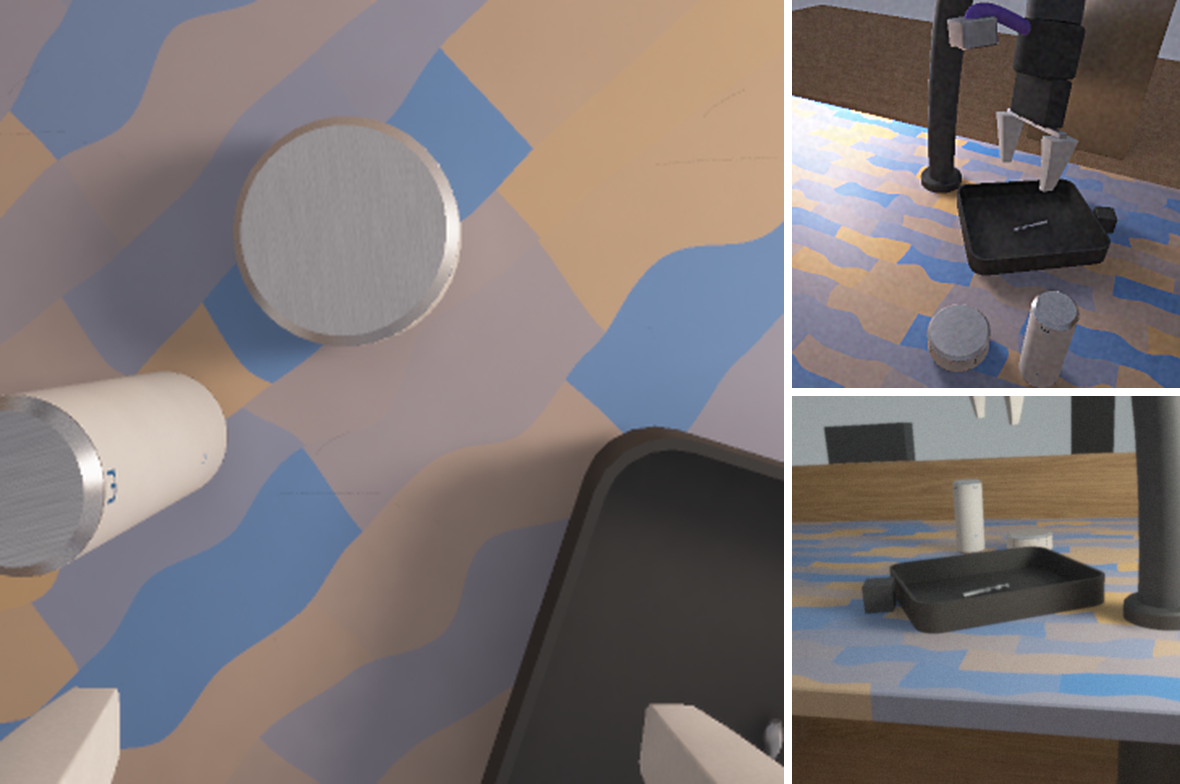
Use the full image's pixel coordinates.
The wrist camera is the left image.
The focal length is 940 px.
is the camera less than 500 millimeters away from pixel (125, 445)
Yes
is the camera less than 330 millimeters away from the can @ (72, 467)
Yes
is the camera less than 600 millimeters away from pixel (297, 479)
Yes
is the camera less than 200 millimeters away from pixel (419, 199)
No
is the camera less than 600 millimeters away from pixel (123, 112)
Yes
is the camera less than 600 millimeters away from pixel (491, 278)
Yes
what depth is pixel (648, 589) at
Report lengths in mm.
375 millimeters
